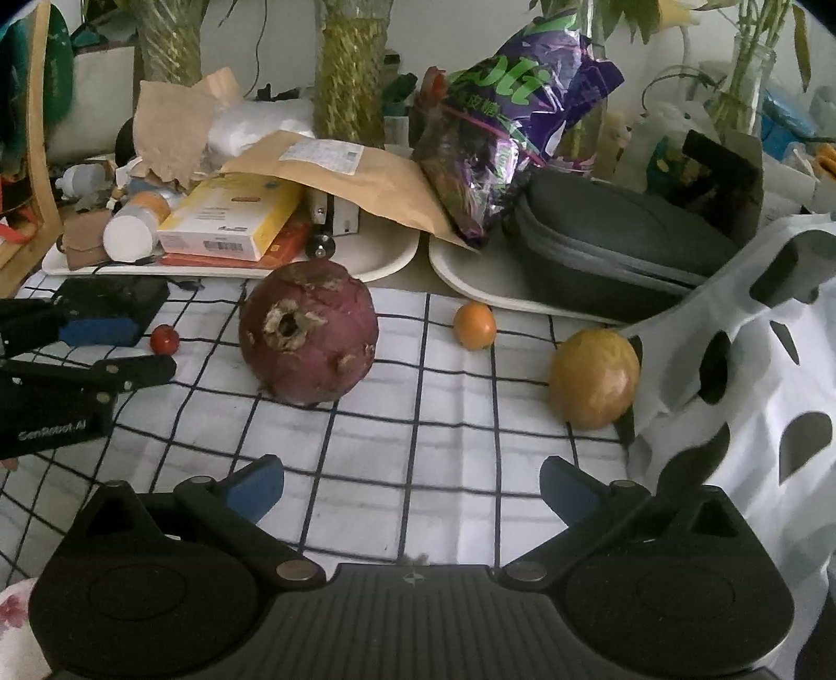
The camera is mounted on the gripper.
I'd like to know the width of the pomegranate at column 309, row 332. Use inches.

It's about 2.8 inches across.

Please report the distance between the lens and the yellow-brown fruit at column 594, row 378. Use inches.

I'd estimate 7.7 inches.

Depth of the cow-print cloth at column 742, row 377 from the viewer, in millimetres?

It's 154 millimetres away.

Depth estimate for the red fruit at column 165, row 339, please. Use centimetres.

Looks like 22.4 centimetres.

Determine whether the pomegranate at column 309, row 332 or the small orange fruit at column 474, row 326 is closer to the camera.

Looks like the pomegranate.

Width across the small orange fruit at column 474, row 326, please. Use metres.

Something like 0.027 metres.

